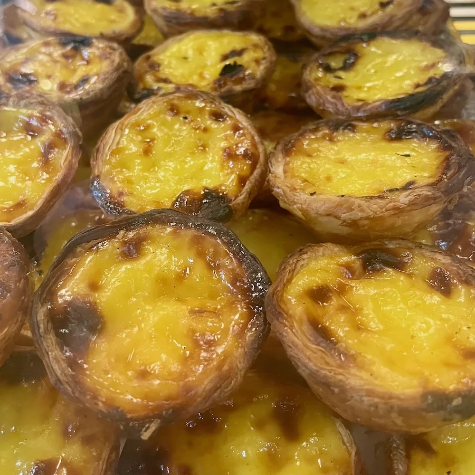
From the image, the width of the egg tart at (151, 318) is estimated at 74 mm.
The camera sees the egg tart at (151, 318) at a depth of 230 mm.
